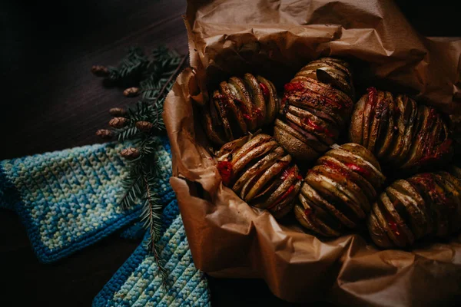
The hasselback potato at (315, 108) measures 0.060m across.
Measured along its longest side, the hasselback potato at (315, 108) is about 0.095m.
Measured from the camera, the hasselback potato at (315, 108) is 0.486m away.
